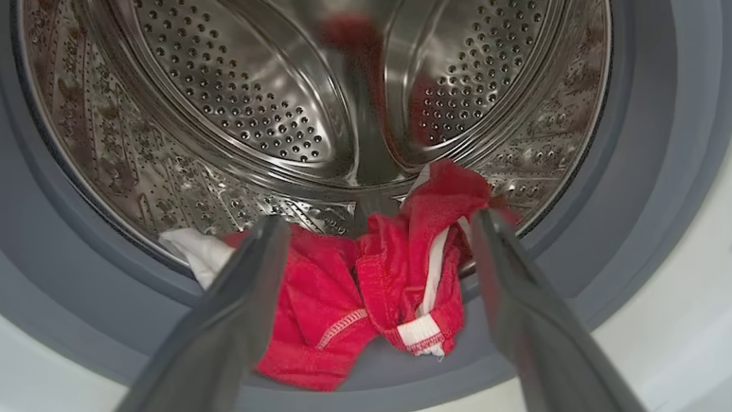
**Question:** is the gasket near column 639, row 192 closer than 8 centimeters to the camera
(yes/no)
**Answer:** No

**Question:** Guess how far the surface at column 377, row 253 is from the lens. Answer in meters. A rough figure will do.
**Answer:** 0.31 meters

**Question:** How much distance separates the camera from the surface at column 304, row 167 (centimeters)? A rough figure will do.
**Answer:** 58 centimeters

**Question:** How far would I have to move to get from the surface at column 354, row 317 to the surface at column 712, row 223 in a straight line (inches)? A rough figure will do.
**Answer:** 8 inches

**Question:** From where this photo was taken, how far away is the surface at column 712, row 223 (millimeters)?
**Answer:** 198 millimeters

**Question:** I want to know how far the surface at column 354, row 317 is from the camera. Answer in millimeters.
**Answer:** 284 millimeters

